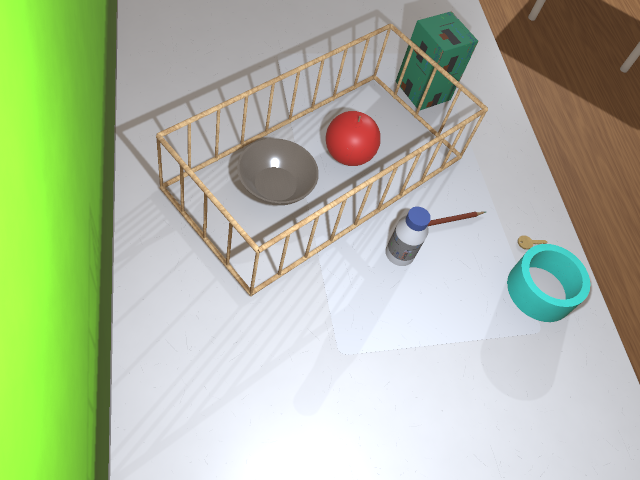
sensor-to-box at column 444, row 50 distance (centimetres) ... 95
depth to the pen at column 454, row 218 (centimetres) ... 94
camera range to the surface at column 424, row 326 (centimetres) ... 85
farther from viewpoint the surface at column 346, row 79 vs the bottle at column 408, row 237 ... surface at column 346, row 79
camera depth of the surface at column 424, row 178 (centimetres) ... 96
